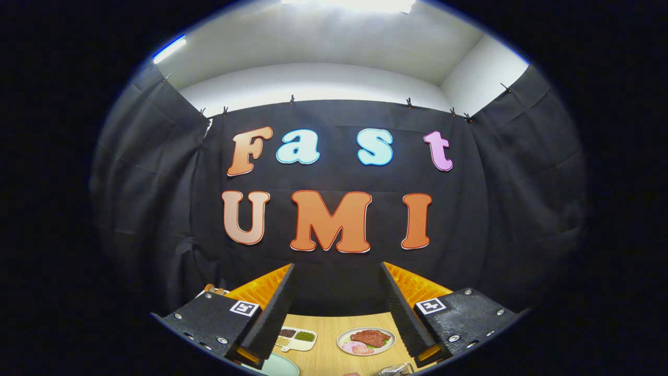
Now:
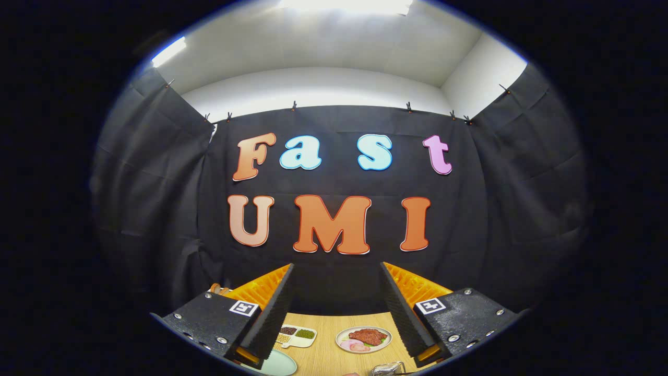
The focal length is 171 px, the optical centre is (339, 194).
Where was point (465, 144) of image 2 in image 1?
[465, 141]
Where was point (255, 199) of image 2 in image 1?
[251, 195]
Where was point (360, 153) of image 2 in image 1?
[360, 148]
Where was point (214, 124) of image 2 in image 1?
[209, 119]
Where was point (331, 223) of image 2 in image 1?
[330, 220]
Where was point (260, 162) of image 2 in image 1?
[255, 156]
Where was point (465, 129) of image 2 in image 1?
[466, 126]
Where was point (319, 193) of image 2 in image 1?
[317, 189]
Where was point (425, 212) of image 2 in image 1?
[426, 209]
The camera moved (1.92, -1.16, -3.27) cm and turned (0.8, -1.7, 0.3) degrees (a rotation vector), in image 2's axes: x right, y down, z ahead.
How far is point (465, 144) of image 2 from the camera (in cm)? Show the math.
Match in image 1: (465, 141)
Lens distortion: too large to triangulate
Depth by eye ≈ 79.5 cm
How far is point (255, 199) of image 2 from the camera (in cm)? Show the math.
Match in image 1: (251, 195)
Lens distortion: too large to triangulate
Depth by eye ≈ 82.9 cm
